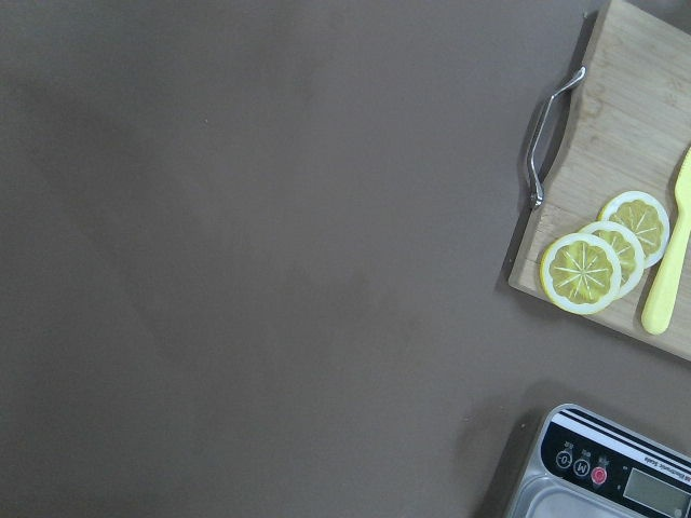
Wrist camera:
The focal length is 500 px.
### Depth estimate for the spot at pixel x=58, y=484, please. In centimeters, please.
31.8 cm

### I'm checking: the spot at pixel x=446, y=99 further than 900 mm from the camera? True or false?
false

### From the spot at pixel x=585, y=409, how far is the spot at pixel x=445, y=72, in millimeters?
266 mm

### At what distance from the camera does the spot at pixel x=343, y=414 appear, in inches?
13.7 in

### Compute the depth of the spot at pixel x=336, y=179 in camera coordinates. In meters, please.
0.360 m

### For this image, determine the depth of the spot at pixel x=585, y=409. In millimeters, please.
355 mm

